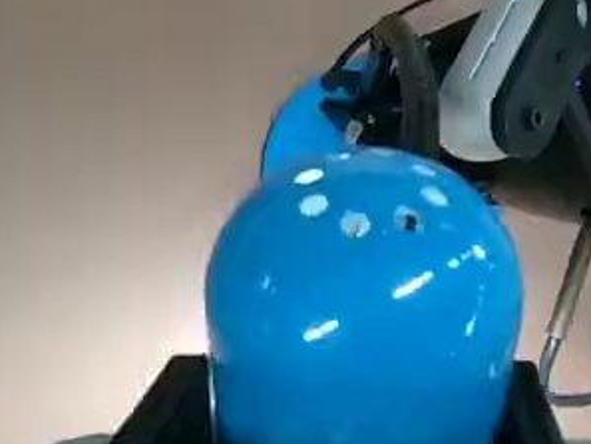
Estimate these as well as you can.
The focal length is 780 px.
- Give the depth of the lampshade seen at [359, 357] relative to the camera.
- Somewhere near 4.6 inches.
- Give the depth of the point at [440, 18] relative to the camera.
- Somewhere near 18.1 inches.
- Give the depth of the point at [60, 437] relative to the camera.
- Somewhere near 17.1 inches.
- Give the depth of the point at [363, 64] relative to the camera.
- Somewhere near 16.6 inches.
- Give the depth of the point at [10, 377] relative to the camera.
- Somewhere near 17.2 inches.
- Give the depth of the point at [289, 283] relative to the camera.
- Somewhere near 4.7 inches.
